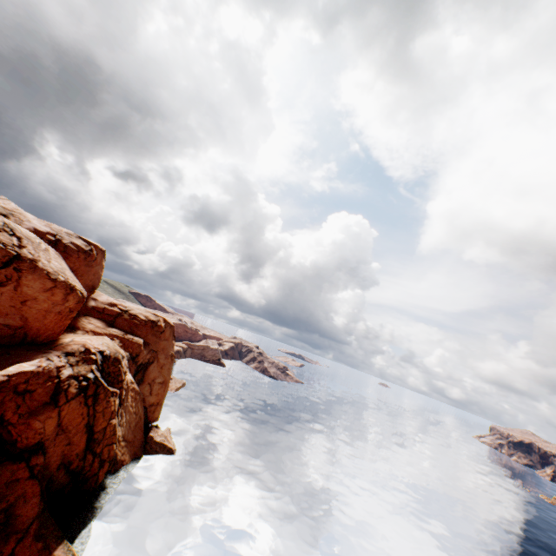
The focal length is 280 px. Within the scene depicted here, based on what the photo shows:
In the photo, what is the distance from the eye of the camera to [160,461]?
43.0m

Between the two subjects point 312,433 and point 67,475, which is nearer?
point 67,475

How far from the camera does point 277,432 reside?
71688mm

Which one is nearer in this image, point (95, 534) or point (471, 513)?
point (95, 534)

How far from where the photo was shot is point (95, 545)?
88.2 feet

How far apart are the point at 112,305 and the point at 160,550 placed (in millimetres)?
36872

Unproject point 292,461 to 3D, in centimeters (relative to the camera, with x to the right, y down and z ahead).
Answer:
(301, 3854, 5831)

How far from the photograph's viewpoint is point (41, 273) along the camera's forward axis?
3195cm

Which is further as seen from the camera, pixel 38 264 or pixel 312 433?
pixel 312 433

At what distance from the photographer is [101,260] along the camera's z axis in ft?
151

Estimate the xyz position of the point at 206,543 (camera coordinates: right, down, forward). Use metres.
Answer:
(-8.08, 29.91, 31.33)

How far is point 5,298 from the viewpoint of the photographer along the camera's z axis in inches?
1168

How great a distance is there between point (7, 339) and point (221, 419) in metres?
49.1

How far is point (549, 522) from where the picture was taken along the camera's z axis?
245ft

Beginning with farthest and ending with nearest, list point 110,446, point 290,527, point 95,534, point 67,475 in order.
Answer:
point 290,527, point 110,446, point 67,475, point 95,534

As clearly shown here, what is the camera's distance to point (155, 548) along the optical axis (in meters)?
28.6

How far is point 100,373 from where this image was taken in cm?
3316

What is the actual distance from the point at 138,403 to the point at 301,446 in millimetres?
41978

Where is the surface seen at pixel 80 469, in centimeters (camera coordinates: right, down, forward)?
(-2213, 2145, 3112)

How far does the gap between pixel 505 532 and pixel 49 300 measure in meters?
95.6

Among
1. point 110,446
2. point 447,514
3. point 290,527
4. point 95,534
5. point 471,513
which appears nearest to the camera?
point 95,534

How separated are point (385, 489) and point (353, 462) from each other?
32.5 feet

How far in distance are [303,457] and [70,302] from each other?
5601cm
